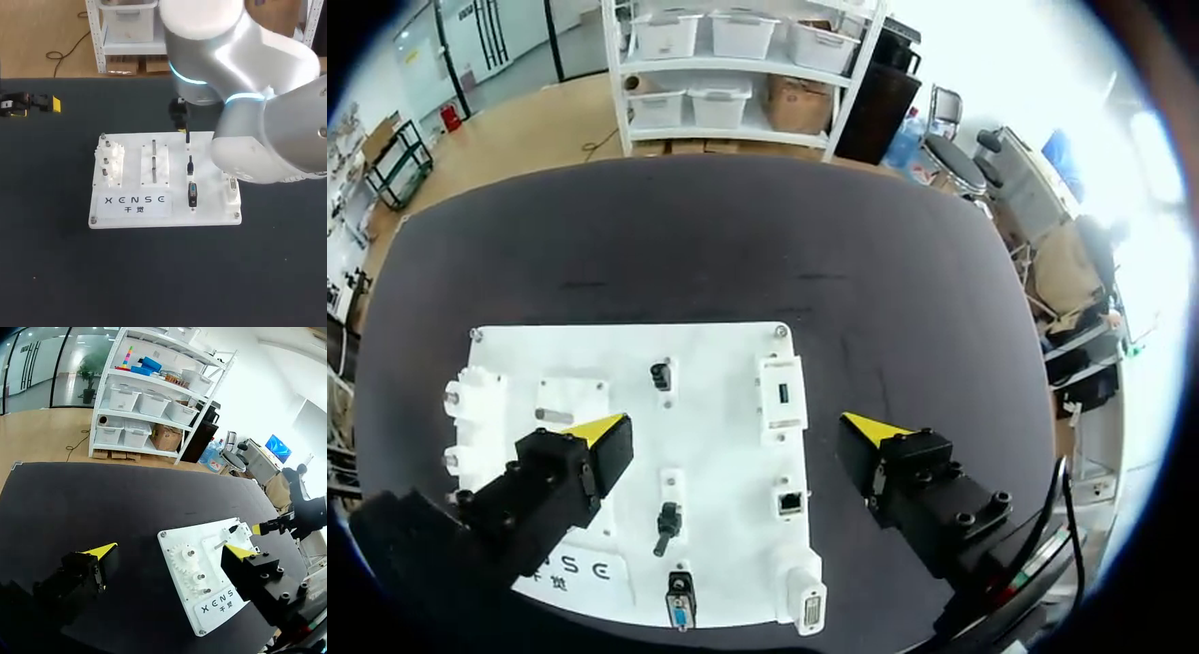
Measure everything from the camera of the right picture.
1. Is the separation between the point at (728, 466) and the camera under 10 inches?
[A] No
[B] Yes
[B]
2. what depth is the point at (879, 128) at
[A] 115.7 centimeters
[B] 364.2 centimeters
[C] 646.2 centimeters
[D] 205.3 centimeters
[A]
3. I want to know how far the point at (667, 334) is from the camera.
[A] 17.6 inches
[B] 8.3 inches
[B]
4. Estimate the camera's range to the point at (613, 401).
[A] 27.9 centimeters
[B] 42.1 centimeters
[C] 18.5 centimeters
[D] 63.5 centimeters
[C]
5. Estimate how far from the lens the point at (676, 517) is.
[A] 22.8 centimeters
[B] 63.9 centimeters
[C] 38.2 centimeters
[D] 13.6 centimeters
[D]
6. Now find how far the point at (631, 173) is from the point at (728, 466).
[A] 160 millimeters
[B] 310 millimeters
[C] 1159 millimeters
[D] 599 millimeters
[B]
